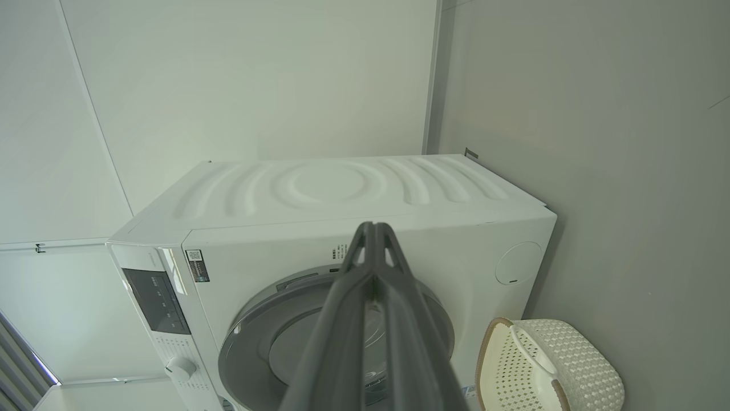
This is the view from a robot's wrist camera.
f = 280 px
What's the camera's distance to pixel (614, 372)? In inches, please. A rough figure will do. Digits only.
16
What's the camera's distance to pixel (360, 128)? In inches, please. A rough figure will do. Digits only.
40
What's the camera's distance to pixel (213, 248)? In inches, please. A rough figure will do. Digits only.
16
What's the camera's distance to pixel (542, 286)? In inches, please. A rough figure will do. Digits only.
22
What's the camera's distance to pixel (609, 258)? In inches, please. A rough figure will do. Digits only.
17
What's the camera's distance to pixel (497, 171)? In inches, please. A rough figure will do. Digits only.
27
